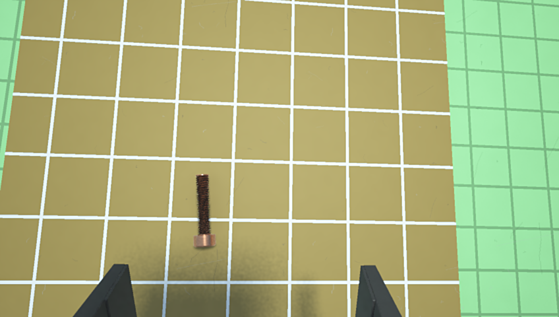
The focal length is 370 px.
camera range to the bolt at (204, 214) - 21 cm
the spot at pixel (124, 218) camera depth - 21 cm
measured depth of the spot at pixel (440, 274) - 22 cm
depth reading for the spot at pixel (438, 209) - 23 cm
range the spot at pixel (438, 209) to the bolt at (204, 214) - 14 cm
